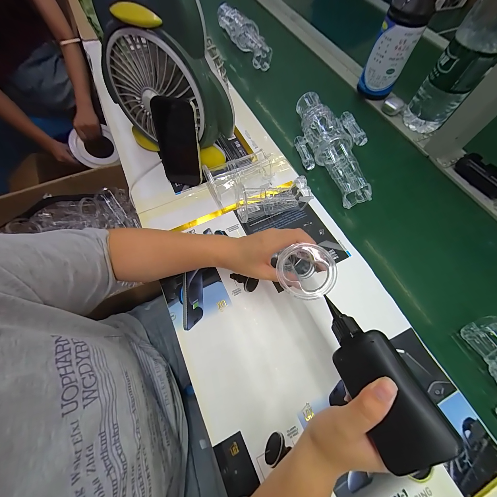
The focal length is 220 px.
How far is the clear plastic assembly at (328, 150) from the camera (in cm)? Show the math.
Opposite edges: (296, 111), (370, 186)
Actual size ≈ 22.4 cm
Apparent size = √((370 - 296)² + (186 - 111)²) = 105 px
Depth = focal length · actual size / apparent size = 220 · 22.4 / 105 = 46.9 cm
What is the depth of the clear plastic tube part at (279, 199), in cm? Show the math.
Opposite edges: (236, 209), (310, 189)
Actual size ≈ 14.6 cm
Apparent size = √((310 - 236)² + (209 - 189)²) = 77 px
Depth = focal length · actual size / apparent size = 220 · 14.6 / 77 = 41.7 cm
